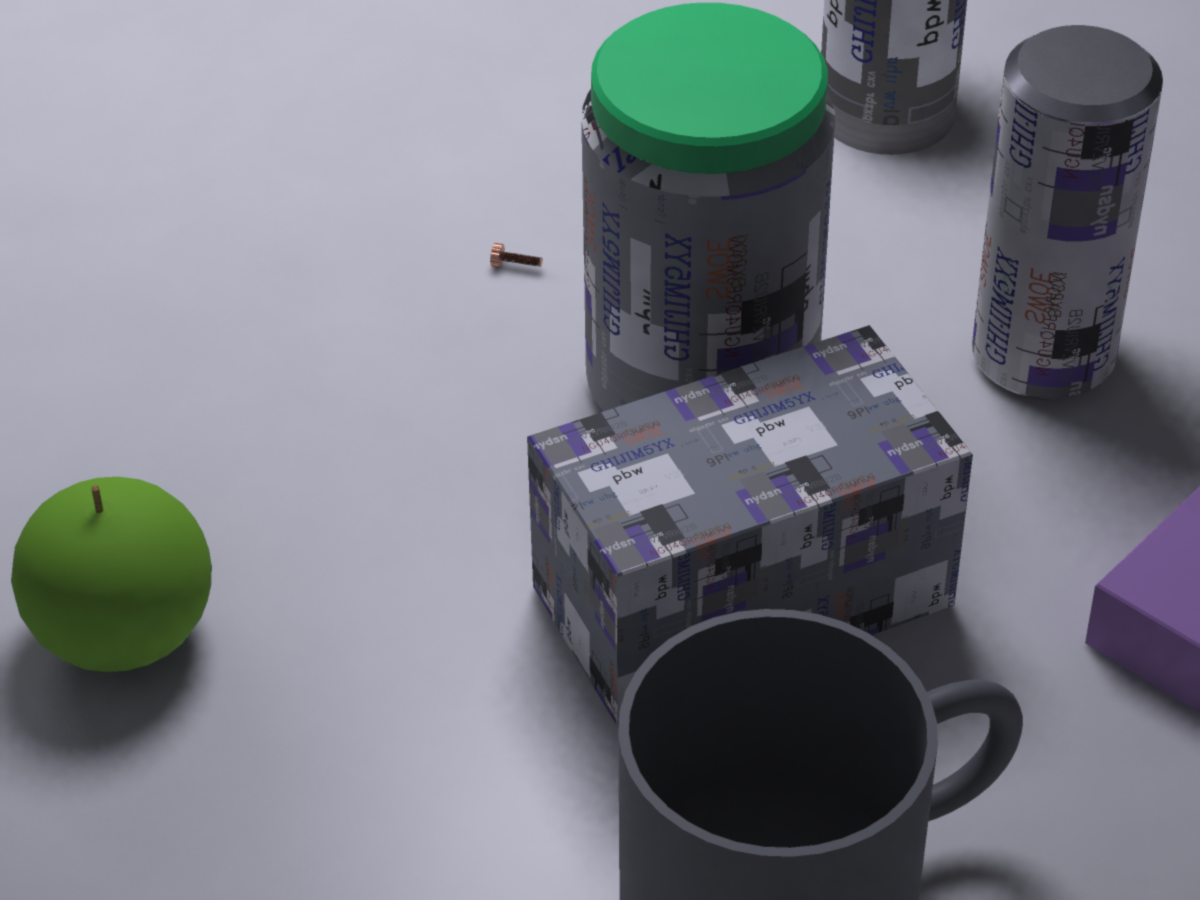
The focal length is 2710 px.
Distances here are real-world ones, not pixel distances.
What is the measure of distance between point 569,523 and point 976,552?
159 millimetres

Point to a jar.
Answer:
(702,197)

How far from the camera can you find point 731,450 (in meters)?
0.866

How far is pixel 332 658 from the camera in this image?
902mm

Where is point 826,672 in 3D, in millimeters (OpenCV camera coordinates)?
(68, 67, 818)

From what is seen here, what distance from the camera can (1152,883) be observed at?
83.4 centimetres

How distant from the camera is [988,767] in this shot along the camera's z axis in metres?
0.825

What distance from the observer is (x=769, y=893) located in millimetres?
755

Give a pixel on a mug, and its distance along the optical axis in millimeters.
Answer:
(789, 763), 853 millimeters

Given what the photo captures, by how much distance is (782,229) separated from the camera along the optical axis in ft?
2.956

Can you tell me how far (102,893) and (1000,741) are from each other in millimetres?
279

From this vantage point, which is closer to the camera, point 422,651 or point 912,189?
point 422,651

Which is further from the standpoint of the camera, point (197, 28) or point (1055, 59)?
point (197, 28)

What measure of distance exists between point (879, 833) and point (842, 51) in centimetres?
41.3

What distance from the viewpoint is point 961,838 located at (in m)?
0.847

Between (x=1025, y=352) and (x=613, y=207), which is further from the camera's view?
(x=1025, y=352)

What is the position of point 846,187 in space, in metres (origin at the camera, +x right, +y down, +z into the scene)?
(0.098, -0.104, 1.076)

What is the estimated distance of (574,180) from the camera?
108.1 cm

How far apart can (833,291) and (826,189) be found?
121mm
